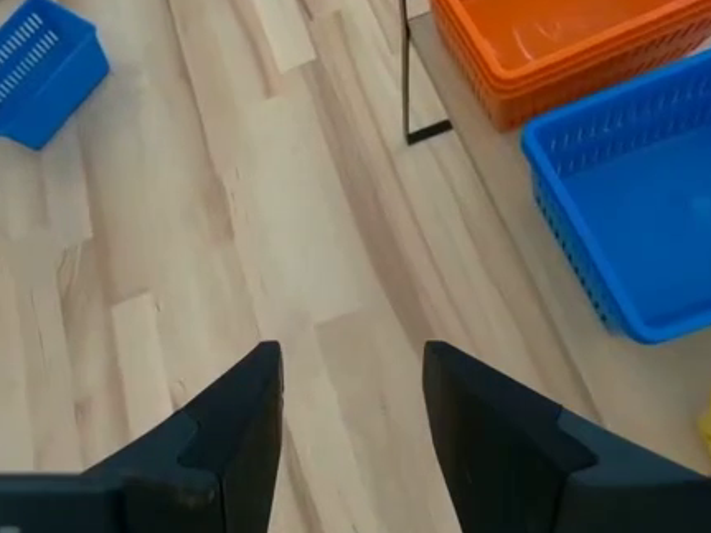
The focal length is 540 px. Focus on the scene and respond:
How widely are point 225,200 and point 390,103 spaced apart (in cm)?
18.7

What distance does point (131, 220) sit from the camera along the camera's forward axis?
1.716 ft

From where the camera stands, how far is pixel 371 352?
45.3 cm

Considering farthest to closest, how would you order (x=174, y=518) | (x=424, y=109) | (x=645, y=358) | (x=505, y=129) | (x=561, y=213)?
(x=424, y=109)
(x=505, y=129)
(x=645, y=358)
(x=561, y=213)
(x=174, y=518)

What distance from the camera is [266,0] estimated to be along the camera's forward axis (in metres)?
0.595

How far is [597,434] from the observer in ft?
0.231

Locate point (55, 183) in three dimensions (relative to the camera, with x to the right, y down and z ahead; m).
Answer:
(-0.323, -0.089, 0.550)

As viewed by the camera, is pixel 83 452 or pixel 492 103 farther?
pixel 83 452

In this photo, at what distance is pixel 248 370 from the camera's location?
0.088m

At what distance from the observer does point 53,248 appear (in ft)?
1.720

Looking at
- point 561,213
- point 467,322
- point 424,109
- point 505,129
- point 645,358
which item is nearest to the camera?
point 561,213

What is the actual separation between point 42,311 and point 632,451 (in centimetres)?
55.4

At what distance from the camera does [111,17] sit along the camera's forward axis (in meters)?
0.620

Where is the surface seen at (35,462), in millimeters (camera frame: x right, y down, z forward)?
(-287, 176, 455)

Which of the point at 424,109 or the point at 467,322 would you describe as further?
the point at 424,109

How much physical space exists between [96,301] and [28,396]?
107mm

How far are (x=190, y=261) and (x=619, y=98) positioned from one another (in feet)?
1.230

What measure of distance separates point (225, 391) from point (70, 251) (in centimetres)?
51.8

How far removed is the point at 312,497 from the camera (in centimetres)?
42.0

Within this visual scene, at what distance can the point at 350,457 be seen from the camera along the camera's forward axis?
0.427 meters

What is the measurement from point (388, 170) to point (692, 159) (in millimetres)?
254

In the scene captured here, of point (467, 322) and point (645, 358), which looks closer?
point (645, 358)

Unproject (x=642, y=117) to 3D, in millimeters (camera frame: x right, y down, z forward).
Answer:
(143, -74, 281)
